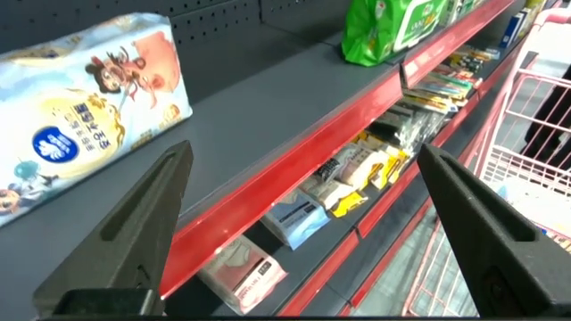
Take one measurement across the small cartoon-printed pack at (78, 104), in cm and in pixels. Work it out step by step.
True size ≈ 12.0 cm
Opposite edges: (57, 39), (99, 168)
Size in the image = sqrt((99 - 57)^2 + (168 - 39)^2) = 136 px
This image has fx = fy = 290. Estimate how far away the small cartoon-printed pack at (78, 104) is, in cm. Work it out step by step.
Depth = focal length * true size / size in the image = 290 * 12.0 / 136 = 25.6 cm
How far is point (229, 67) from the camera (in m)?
0.452
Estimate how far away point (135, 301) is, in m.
0.063
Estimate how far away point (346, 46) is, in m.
0.439
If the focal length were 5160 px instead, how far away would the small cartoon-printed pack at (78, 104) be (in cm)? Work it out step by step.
Depth = focal length * true size / size in the image = 5160 * 12.0 / 136 = 455.3 cm
